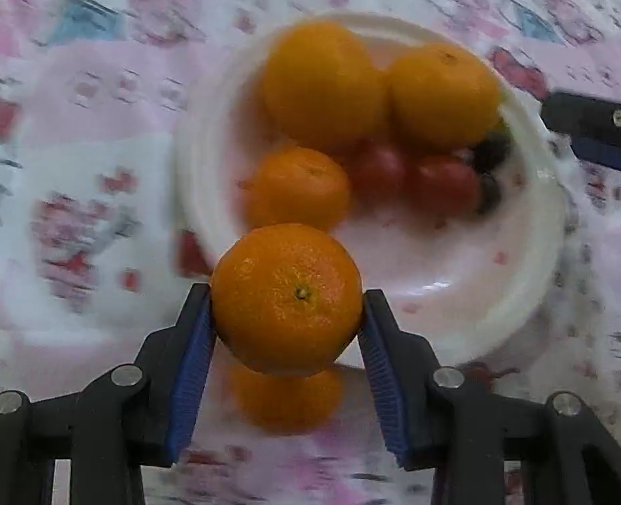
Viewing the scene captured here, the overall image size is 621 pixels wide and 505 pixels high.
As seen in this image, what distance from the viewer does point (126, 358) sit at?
162 mm

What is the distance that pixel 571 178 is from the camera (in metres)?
0.23

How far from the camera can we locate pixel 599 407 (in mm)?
179

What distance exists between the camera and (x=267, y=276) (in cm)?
10.3

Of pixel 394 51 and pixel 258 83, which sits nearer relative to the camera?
pixel 258 83

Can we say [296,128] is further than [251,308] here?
Yes

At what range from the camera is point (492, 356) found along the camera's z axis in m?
0.19

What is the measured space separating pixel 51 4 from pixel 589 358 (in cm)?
37.4

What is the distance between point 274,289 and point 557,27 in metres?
0.32

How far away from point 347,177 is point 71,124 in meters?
0.14

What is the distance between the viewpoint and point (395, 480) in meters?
0.17

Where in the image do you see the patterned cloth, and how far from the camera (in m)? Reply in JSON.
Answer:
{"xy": [29, 180], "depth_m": 0.159}

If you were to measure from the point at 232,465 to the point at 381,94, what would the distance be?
180 mm

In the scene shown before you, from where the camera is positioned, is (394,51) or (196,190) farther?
(394,51)

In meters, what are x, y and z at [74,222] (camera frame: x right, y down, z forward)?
(-0.106, -0.011, 0.164)

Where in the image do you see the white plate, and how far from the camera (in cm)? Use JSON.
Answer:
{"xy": [517, 300], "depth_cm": 18.1}

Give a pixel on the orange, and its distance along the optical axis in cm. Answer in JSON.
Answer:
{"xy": [287, 296], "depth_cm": 10.1}

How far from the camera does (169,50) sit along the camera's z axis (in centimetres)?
19.1

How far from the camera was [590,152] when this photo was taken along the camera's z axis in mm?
178

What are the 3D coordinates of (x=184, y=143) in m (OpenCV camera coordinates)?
(-0.059, -0.050, 0.182)
